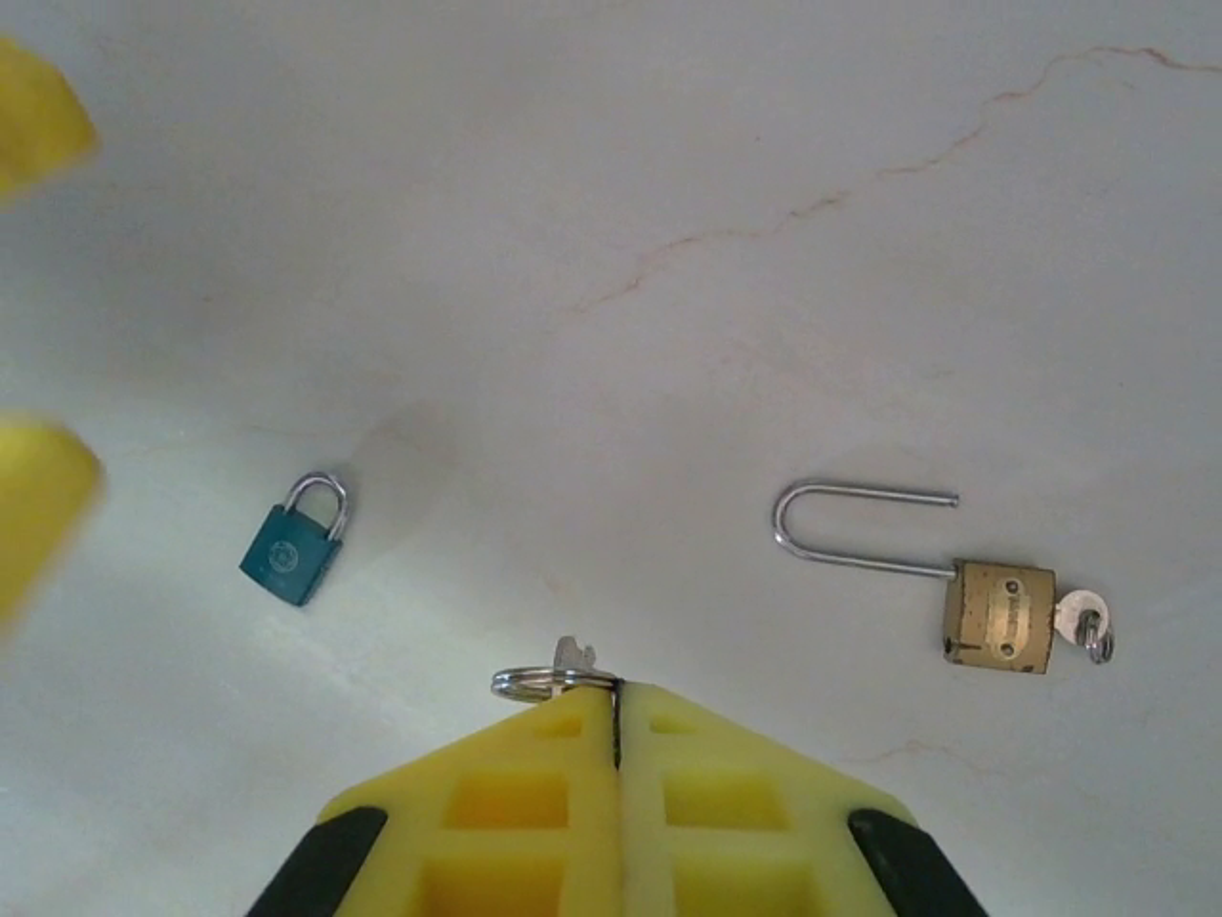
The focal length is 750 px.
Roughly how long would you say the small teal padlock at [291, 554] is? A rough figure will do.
About 4 cm

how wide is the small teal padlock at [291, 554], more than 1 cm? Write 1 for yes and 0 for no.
1

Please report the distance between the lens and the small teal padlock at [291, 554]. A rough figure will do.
About 24 cm

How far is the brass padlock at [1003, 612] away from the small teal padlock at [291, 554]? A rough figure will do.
About 21 cm

